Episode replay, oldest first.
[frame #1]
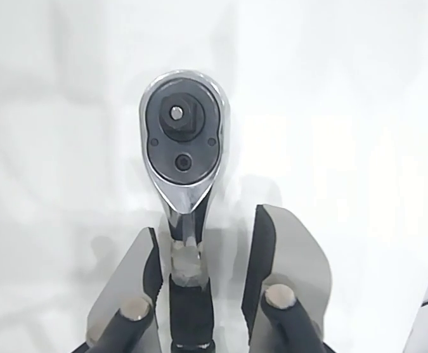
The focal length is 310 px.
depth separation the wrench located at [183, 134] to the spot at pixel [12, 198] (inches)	1.3
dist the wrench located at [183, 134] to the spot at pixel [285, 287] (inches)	2.3
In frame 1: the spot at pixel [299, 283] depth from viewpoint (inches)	3.4
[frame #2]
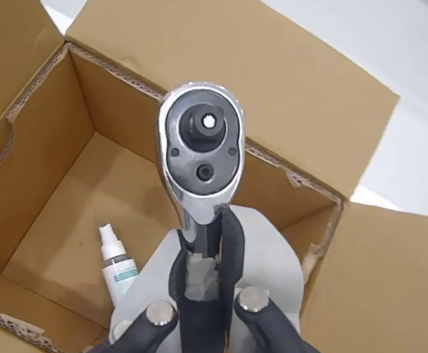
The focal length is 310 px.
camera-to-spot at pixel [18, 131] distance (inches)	11.2
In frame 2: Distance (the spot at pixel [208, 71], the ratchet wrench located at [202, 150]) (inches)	8.3
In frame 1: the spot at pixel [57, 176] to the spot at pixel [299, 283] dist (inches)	4.4
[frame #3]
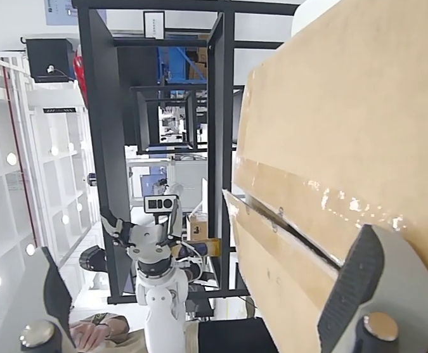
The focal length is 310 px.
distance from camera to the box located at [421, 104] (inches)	3.6
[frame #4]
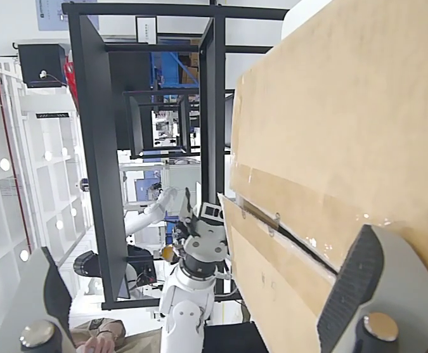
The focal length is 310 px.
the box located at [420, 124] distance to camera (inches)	3.5
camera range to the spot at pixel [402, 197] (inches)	3.8
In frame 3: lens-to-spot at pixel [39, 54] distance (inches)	114.6
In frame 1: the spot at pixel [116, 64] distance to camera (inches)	4.9
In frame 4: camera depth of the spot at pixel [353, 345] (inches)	2.7
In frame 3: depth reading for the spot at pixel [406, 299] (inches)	2.9
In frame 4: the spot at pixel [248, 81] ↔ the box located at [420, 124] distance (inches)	8.0
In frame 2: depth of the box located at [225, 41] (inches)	12.0
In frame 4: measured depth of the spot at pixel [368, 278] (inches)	3.2
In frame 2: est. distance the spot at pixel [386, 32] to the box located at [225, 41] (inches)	66.0
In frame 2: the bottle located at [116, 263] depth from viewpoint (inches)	13.5
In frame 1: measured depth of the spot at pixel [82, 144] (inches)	5.2
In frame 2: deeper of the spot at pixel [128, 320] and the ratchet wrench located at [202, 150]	ratchet wrench located at [202, 150]
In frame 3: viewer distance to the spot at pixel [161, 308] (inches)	22.5
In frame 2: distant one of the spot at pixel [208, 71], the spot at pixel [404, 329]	spot at pixel [208, 71]
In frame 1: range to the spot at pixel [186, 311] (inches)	5.0
